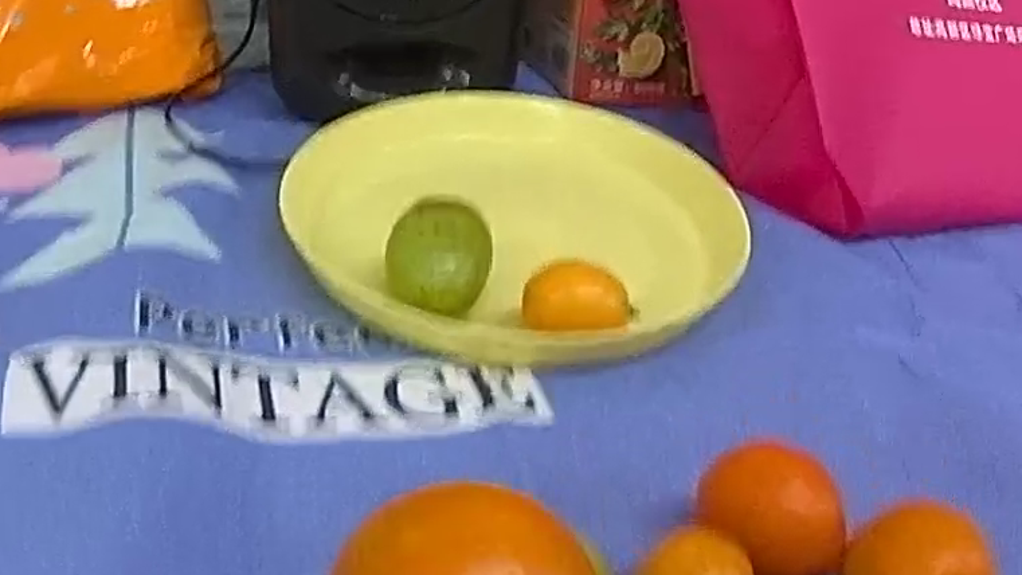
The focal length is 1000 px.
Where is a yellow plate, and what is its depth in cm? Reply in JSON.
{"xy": [563, 179], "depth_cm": 43.5}
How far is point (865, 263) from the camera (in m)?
0.410
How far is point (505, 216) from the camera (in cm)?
40.5
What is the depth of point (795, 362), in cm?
34.5
